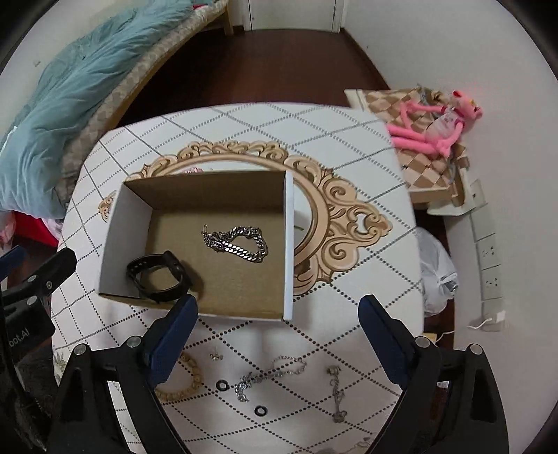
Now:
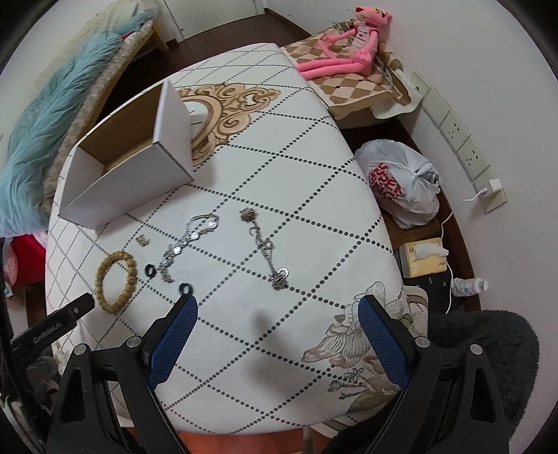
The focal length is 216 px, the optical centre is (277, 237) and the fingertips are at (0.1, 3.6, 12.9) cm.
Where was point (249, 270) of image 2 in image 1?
[321, 408]
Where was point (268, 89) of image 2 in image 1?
[380, 214]
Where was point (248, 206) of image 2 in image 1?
[336, 362]
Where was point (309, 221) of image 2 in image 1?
[377, 383]
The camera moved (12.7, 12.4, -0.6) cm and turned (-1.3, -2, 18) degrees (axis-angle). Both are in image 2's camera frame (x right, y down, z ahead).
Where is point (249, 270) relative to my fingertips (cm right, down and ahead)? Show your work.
In image 1: (321, 408)
Lens distortion: too large to triangulate
Estimated depth ≈ 17.6 cm
Right of the camera = (x - centre x) · depth / focal length = (249 - 277) · 17.6 / 216 = -2.3 cm
Down from the camera = (y - centre y) · depth / focal length = (270 - 237) · 17.6 / 216 = 2.7 cm
From the fingertips = (right, down, depth) - fingertips = (-2.3, 2.7, 17.6) - (0.1, 3.6, 12.9) = (-2.4, -0.9, 4.7) cm
Between the fingers? no
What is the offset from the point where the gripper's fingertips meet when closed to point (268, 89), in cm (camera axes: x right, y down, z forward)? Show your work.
In image 1: (380, 214)
Lens distortion: too large to triangulate
Estimated depth ≈ 23.4 cm
Right of the camera ≈ -1.3 cm
Down from the camera ≈ -19.4 cm
From the fingertips = (right, down, depth) - fingertips = (-1.3, -19.4, 23.4) - (0.1, 3.6, 12.9) = (-1.4, -23.0, 10.5) cm
Between the fingers? no
